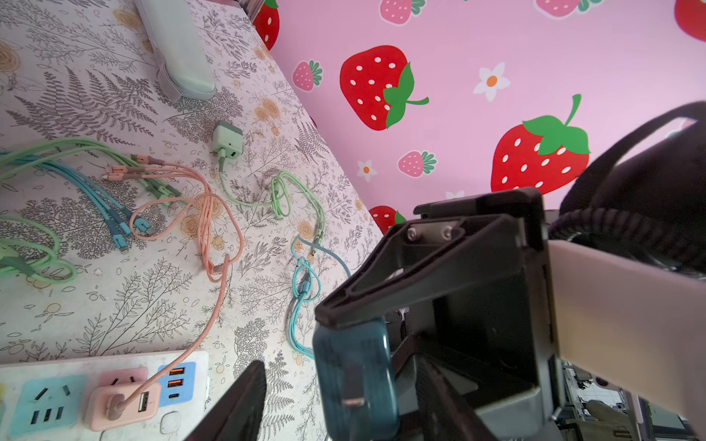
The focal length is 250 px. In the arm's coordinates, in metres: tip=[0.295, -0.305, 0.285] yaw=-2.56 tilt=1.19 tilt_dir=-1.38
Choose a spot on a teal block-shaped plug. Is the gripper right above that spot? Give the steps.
Teal block-shaped plug: pixel (355, 381)
Going straight down, the gripper lands at: (340, 374)
Offset right in the picture ≈ -0.003 m
Offset up in the picture ≈ -0.003 m
Picture right, in the arm's axes = (cos(yaw), sin(yaw)) = (cos(-2.56), sin(-2.56)) = (-0.836, -0.549)
Picture up, in the arm's axes = (-sin(yaw), cos(yaw)) = (0.549, -0.836)
Move = offset right · picture right + offset up · picture up = -0.003 · (-0.836, -0.549) + (-0.003) · (0.549, -0.836) = (0.001, 0.004) m
Target = tip + move = (0.295, -0.305) + (0.001, 0.004) = (0.296, -0.301) m
Length of the move = √(0.001² + 0.004²) = 0.004 m
Lined up (within 0.02 m)? 0.004 < 0.02, so yes
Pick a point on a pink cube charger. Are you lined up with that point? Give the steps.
Pink cube charger: pixel (101, 412)
Going straight down, the gripper lands at: (340, 374)
Offset right in the picture ≈ -0.049 m
Offset up in the picture ≈ -0.013 m
Picture right, in the arm's axes = (cos(yaw), sin(yaw)) = (cos(-2.56), sin(-2.56)) = (-0.836, -0.549)
Picture up, in the arm's axes = (-sin(yaw), cos(yaw)) = (0.549, -0.836)
Move = offset right · picture right + offset up · picture up = -0.049 · (-0.836, -0.549) + (-0.013) · (0.549, -0.836) = (0.034, 0.038) m
Target = tip + move = (0.295, -0.305) + (0.034, 0.038) = (0.329, -0.267) m
Length of the move = √(0.034² + 0.038²) = 0.051 m
Lined up (within 0.02 m)? 0.051 ≥ 0.02, so no
